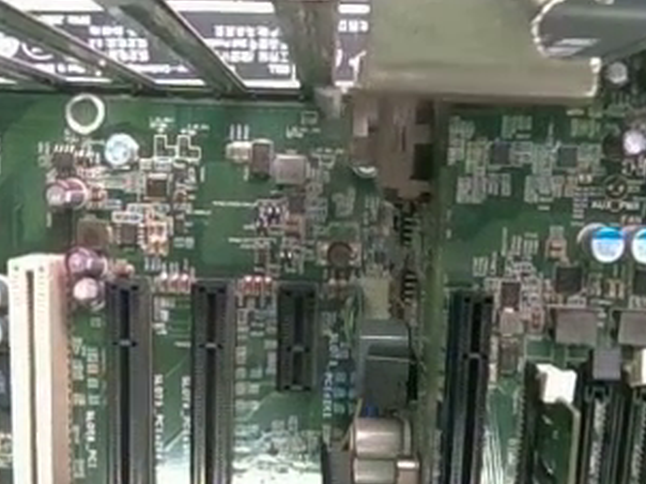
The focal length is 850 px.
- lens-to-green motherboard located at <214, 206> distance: 202 millimeters
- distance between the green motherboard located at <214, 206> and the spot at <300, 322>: 34 millimeters
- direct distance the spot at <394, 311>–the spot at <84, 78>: 87 millimeters
